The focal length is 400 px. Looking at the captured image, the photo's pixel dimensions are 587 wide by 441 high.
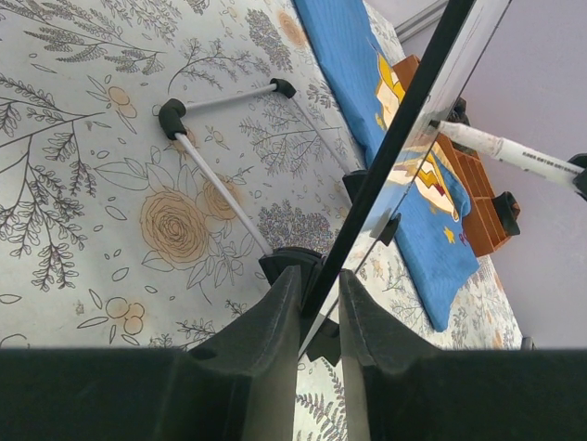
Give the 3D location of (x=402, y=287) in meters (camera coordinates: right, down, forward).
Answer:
(0.110, 0.067, 0.392)

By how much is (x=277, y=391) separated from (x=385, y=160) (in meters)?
0.071

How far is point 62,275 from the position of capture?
0.518 feet

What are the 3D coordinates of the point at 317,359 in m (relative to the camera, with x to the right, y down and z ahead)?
(0.016, 0.088, 0.250)

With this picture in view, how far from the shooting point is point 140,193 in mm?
198

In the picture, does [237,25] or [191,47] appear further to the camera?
[237,25]

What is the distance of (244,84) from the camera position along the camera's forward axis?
30.5cm

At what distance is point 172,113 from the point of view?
226 millimetres

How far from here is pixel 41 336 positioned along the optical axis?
0.475ft

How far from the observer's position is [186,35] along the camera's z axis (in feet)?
0.894

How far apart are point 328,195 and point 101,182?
0.196m

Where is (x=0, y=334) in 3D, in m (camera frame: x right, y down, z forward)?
(-0.095, 0.037, 0.137)

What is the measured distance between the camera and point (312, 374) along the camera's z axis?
0.243m

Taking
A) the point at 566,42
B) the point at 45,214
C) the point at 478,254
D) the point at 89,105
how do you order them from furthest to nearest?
the point at 566,42
the point at 478,254
the point at 89,105
the point at 45,214

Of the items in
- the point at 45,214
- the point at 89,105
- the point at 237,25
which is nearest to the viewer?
the point at 45,214

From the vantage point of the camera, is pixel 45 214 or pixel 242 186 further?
pixel 242 186

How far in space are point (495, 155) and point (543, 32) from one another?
0.785 m

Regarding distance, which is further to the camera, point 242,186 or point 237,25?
point 237,25

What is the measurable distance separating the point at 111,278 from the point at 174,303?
0.031m

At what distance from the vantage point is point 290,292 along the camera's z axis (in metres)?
0.114

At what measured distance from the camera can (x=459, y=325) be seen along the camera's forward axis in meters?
0.486

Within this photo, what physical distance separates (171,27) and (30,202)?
15.8 cm

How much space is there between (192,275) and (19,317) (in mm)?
75
